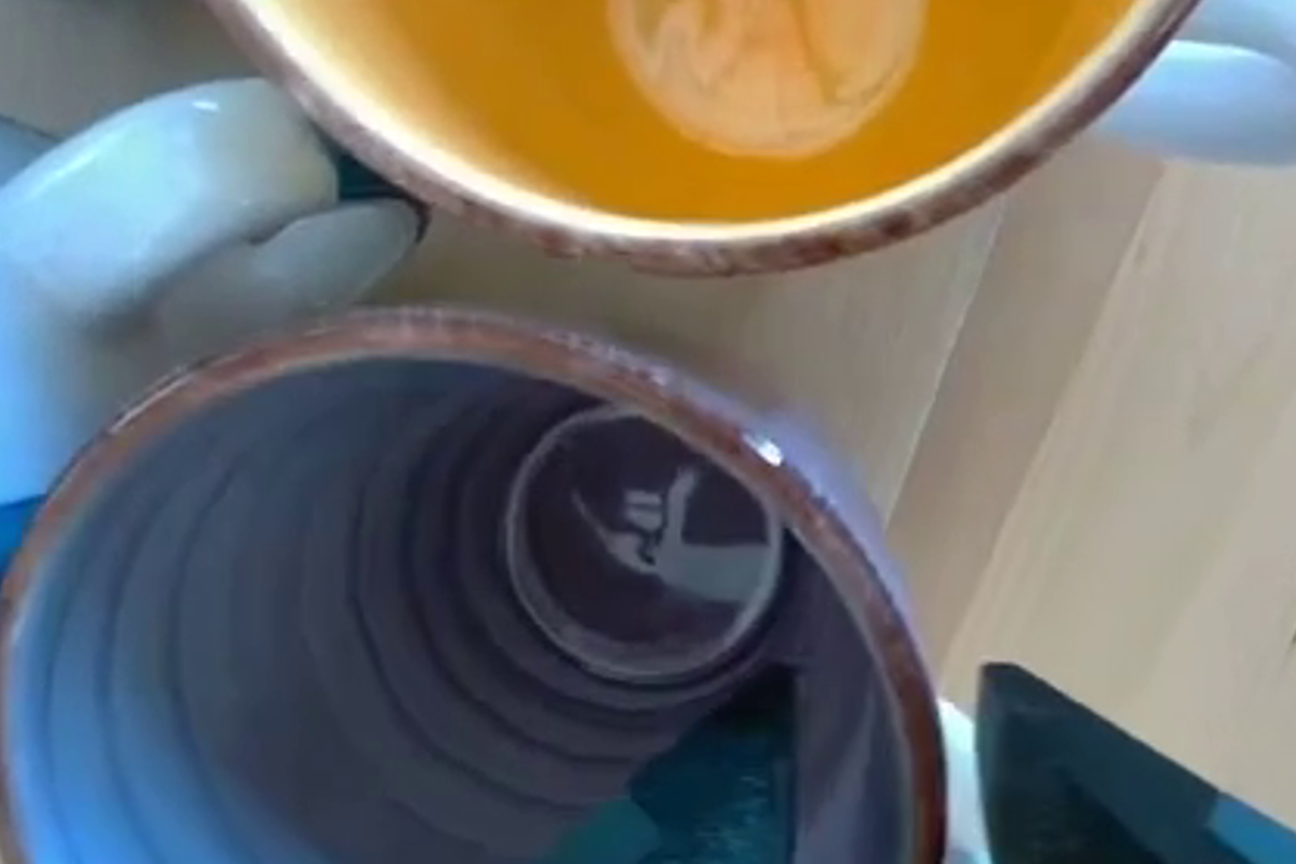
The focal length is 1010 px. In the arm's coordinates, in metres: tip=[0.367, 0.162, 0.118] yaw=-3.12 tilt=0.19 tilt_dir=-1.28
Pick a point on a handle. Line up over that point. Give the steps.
Handle: at (1294, 79)
Where the gripper would land: (864, 527)
Offset right in the picture ≈ 0.036 m
Offset up in the picture ≈ 0.062 m
Picture right, in the arm's axes = (cos(yaw), sin(yaw)) = (cos(-3.12), sin(-3.12)) = (-1.000, -0.022)
Picture up, in the arm's axes = (-sin(yaw), cos(yaw)) = (0.022, -1.000)
Move = offset right × picture right + offset up × picture up = 0.036 × (-1.000, -0.022) + 0.062 × (0.022, -1.000) = (-0.035, -0.063) m
Target = tip + move = (0.367, 0.162) + (-0.035, -0.063) = (0.332, 0.099) m
Length of the move = √((-0.035)² + (-0.063)²) = 0.072 m
Already lined up (within 0.02 m)? 0.072 ≥ 0.02, so no
